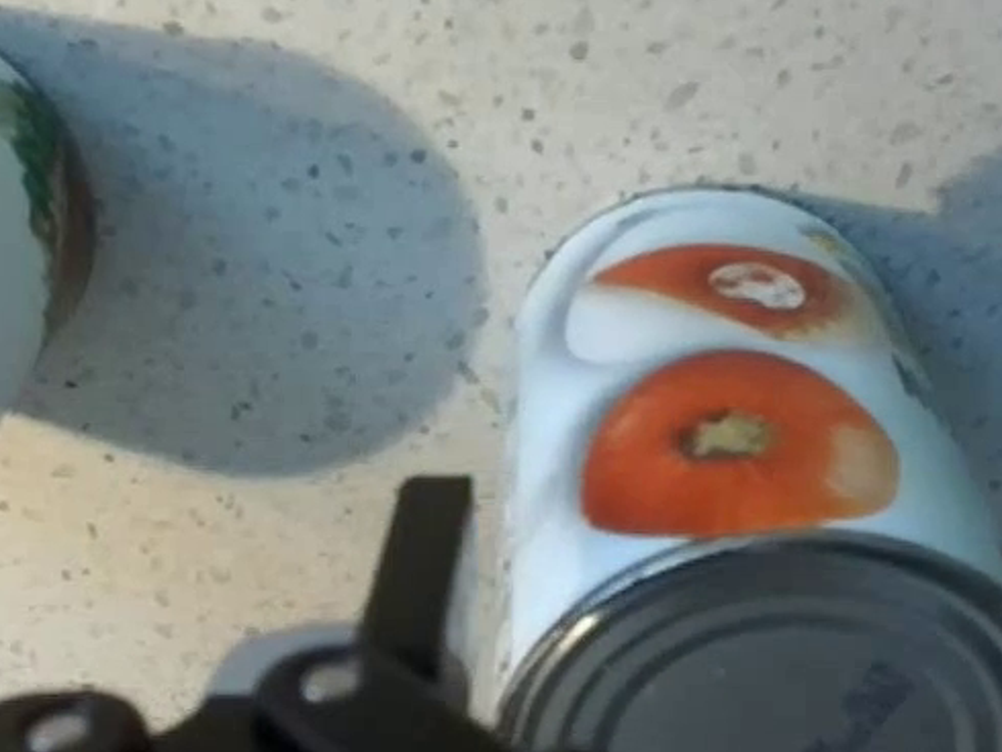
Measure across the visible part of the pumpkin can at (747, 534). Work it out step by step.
True size ~ 6.3 cm
Endpoints: (510, 534), (996, 534)
Size in pixels = 996 - 510 = 486 px
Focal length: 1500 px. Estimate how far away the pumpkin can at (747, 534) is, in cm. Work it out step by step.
Depth = focal length * true size / size in pixels = 1500 * 6.3 / 486 = 19.4 cm
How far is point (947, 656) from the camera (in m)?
0.181
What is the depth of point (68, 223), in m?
0.248
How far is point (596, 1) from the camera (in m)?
0.251
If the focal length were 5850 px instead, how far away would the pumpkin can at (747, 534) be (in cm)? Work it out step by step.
Depth = focal length * true size / size in pixels = 5850 * 6.3 / 486 = 75.8 cm
